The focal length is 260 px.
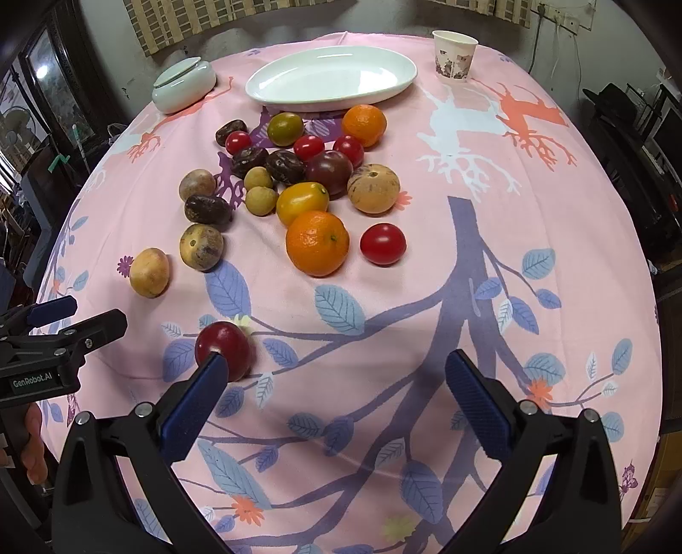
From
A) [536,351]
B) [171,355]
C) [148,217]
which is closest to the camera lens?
[536,351]

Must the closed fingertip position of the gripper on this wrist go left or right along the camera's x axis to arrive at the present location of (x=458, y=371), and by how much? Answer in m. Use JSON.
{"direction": "right", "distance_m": 0.049}

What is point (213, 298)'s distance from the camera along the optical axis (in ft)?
0.65

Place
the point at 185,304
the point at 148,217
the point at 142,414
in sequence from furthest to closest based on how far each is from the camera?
the point at 148,217 → the point at 185,304 → the point at 142,414

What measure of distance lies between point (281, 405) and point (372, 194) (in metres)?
0.16

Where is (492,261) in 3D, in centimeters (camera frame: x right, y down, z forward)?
(12.4, -1.4, 18.4)

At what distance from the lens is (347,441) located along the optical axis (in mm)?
144

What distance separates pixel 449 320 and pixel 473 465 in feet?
0.35

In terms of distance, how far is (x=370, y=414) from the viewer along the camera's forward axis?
0.15m

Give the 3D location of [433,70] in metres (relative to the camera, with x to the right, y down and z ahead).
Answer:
(0.163, -0.356, 0.319)

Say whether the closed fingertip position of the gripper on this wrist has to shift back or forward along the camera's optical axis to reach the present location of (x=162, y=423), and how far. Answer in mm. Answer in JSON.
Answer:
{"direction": "back", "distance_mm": 73}

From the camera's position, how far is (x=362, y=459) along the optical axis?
13.8 centimetres

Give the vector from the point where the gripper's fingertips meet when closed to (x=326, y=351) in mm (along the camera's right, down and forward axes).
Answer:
(-9, 12, 43)

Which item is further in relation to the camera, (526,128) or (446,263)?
(526,128)

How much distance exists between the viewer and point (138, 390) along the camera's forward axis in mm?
166

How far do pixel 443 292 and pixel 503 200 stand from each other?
0.385 ft

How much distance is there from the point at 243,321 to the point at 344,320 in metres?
0.08

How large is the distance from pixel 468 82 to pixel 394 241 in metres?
0.36

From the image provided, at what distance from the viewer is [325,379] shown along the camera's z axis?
164 mm

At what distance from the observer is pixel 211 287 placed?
0.20m

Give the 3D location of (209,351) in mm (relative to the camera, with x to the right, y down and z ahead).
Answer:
(-82, 46, 147)

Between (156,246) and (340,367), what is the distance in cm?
22.6

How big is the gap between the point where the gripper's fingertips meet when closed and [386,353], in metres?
0.05

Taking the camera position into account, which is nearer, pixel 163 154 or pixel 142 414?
pixel 142 414

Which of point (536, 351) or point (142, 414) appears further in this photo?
point (536, 351)

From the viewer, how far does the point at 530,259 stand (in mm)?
179

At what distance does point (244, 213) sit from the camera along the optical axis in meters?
0.22
